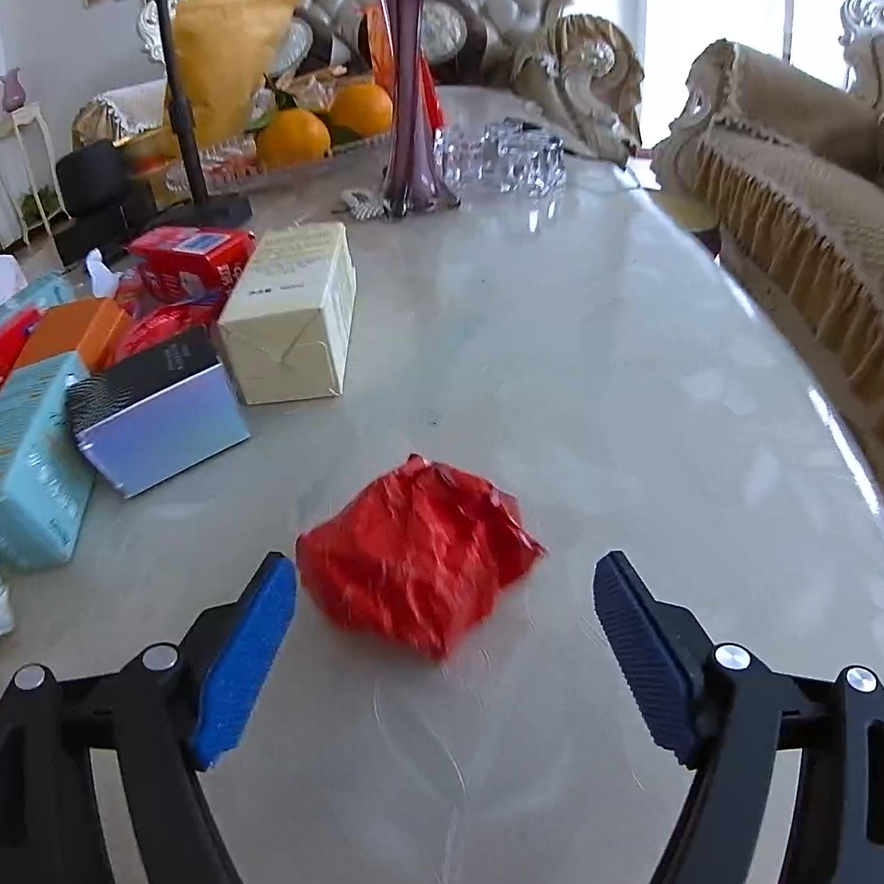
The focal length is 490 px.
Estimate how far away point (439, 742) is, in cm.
11.1
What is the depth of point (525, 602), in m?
0.140
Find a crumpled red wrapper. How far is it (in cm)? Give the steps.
Location: (420, 548)
Endpoints: (340, 628), (490, 481)
Apparent span = sqrt((490 - 340)^2 + (628 - 481)^2) = 210 px
Actual span ≈ 5.4 cm
Distance = focal length * actual span / apparent span = 490 * 5.4 / 210 = 12.6 cm
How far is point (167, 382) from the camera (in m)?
0.162
